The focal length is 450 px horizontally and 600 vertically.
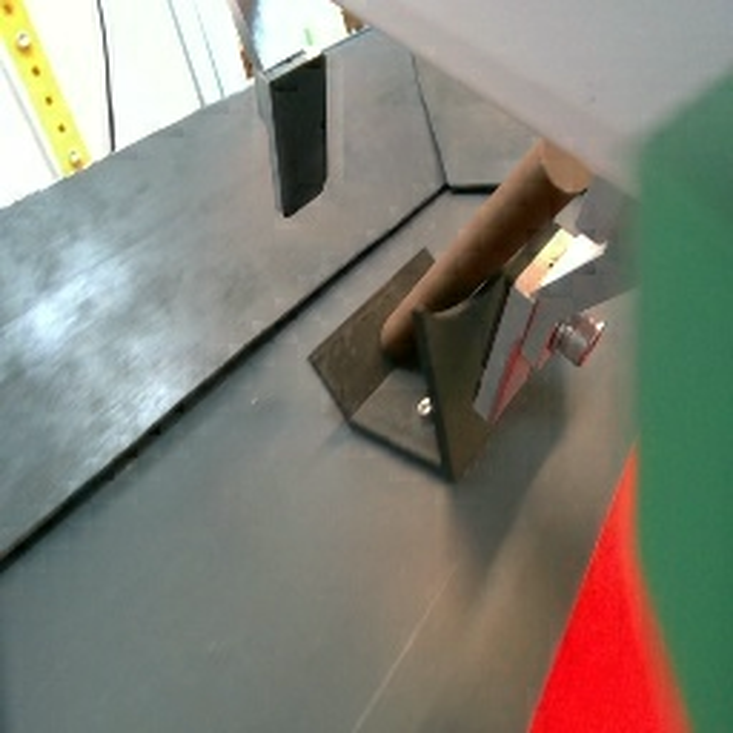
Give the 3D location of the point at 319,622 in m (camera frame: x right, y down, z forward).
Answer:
(-0.017, 0.083, 0.196)

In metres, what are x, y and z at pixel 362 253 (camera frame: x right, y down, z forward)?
(0.004, -0.091, 0.470)

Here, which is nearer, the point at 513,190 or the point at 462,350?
the point at 513,190

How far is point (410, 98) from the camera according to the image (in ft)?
1.872

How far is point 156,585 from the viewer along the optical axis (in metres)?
0.242

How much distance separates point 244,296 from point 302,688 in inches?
11.03

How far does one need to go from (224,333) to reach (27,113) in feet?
0.893

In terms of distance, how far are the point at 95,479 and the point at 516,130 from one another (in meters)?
0.459

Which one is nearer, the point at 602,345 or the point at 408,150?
the point at 602,345

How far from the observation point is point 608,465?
0.205 meters

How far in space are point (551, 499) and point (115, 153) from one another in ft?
1.422

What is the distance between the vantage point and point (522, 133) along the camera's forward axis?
46.2 centimetres

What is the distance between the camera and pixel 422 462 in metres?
0.242

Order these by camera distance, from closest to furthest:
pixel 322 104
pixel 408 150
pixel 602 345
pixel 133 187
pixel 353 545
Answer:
pixel 322 104 → pixel 353 545 → pixel 602 345 → pixel 133 187 → pixel 408 150

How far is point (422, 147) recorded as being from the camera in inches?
21.49

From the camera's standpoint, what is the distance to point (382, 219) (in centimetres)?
48.7

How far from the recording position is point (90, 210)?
1.287ft

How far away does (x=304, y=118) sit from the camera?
12.7 centimetres

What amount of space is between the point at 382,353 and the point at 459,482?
3.76 inches

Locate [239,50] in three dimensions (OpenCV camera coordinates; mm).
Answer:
(-147, -297, 551)

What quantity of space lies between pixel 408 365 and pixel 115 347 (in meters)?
0.235

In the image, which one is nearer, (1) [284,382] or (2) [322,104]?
(2) [322,104]

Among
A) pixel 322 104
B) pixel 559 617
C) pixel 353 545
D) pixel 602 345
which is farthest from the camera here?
pixel 602 345
